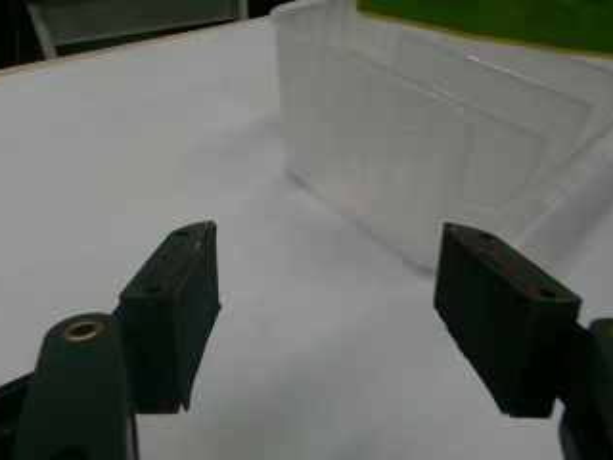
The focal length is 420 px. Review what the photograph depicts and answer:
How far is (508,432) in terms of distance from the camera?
0.159 m

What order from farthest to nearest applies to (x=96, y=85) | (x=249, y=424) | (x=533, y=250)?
(x=96, y=85) → (x=533, y=250) → (x=249, y=424)

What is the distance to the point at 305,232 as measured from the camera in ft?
0.744

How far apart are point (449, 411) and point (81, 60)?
393mm

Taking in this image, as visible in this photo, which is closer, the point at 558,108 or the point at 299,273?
the point at 299,273

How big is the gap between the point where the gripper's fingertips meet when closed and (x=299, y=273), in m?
0.093

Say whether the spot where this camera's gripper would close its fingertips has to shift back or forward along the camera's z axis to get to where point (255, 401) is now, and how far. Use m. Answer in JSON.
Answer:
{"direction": "forward", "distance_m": 0.045}

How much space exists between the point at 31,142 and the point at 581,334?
1.021 ft

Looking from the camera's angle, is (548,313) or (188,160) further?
(188,160)

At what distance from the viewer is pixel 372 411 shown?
6.30 inches

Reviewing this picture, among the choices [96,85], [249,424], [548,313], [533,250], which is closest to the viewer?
[548,313]

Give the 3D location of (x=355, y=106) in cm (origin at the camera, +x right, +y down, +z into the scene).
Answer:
(2.1, -5.4, 18.4)

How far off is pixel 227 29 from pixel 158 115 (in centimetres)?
19.4

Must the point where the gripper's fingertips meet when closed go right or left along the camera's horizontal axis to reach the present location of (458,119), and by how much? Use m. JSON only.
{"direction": "right", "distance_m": 0.049}

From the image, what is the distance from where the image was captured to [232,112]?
0.314 m

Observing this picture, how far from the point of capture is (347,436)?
0.501 ft

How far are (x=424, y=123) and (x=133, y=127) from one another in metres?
0.212

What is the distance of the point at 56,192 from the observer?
235mm

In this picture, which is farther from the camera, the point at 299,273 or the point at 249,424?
the point at 299,273

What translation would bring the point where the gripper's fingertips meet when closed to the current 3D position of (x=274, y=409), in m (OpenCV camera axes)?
(-0.016, 0.061, 0.044)

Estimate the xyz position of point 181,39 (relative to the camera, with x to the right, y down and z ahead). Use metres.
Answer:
(-0.127, -0.192, 0.412)

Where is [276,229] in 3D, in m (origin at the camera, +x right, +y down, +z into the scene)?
(-0.016, -0.001, 0.226)

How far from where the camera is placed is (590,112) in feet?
0.849

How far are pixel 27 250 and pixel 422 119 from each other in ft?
0.646

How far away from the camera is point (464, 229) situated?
9.7cm

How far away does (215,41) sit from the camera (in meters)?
0.415

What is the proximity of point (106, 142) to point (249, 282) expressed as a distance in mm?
155
